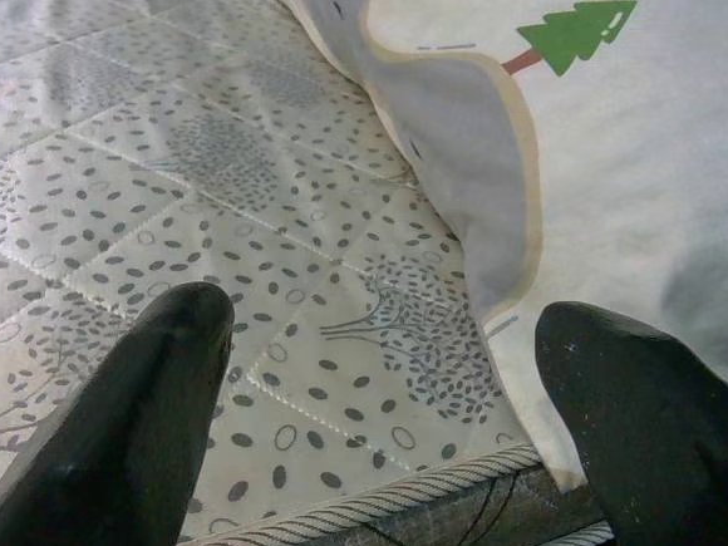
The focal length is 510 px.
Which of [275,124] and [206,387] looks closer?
[206,387]

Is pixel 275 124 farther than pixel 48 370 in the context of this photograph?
Yes

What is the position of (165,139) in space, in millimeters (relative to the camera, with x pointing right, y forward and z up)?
(-133, 338, 89)

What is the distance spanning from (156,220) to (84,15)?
29.4 centimetres

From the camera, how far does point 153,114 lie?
35.7 cm

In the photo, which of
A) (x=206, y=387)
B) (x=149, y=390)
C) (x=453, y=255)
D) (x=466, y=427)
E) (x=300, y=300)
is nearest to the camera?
(x=149, y=390)

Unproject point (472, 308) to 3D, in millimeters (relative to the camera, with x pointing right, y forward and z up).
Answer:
(57, 266, -18)

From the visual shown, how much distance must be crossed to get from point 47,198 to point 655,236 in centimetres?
30.3

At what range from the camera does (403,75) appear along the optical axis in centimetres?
31.2

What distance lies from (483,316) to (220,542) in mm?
156

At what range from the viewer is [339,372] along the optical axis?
0.235m

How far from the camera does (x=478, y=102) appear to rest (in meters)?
0.262

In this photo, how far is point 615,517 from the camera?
3.08 inches

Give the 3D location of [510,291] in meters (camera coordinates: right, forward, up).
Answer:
(0.070, 0.245, -0.009)

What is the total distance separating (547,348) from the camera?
9.8 centimetres

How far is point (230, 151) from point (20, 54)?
0.648 feet

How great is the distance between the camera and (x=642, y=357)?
7.4 cm

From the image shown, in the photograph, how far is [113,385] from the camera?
0.064 metres

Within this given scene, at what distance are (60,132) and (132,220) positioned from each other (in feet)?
0.335

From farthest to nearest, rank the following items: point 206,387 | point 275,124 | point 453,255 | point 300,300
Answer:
point 275,124 → point 453,255 → point 300,300 → point 206,387

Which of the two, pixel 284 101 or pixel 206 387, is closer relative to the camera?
pixel 206 387

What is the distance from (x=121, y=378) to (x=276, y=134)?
324 millimetres

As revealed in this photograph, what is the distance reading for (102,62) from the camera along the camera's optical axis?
398mm
